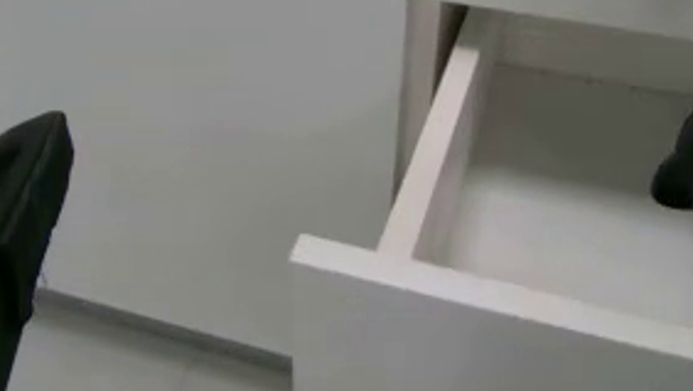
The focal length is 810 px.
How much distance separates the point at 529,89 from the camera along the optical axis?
2.278 ft

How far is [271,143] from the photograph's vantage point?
61.1 centimetres

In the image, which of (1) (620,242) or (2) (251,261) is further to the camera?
(2) (251,261)

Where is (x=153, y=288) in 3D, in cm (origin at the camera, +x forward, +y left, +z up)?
(76.6, 18.6, -9.0)

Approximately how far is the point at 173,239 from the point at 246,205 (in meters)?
0.096

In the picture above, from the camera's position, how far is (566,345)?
332mm

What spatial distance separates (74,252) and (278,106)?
0.299 meters

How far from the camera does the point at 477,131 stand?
63.3 centimetres

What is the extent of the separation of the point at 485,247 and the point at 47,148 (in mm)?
488

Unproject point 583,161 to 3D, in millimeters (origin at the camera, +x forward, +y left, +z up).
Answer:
(644, -187, 27)

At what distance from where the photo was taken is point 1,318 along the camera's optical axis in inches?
3.96

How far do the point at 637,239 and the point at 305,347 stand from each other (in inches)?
12.30

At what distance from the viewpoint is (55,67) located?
24.47 inches

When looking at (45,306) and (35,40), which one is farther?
(45,306)

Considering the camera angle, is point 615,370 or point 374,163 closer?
point 615,370

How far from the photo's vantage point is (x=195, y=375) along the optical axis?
848mm

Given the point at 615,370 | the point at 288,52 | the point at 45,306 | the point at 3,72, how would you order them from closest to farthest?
the point at 615,370, the point at 288,52, the point at 3,72, the point at 45,306

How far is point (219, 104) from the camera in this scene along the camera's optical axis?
1.968 ft

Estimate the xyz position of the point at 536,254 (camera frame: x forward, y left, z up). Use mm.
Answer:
(579, -135, -42)

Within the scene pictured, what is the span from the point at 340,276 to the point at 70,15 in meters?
0.355

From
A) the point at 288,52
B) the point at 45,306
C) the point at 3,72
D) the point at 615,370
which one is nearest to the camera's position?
the point at 615,370

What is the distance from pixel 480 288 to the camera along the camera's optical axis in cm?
33.9
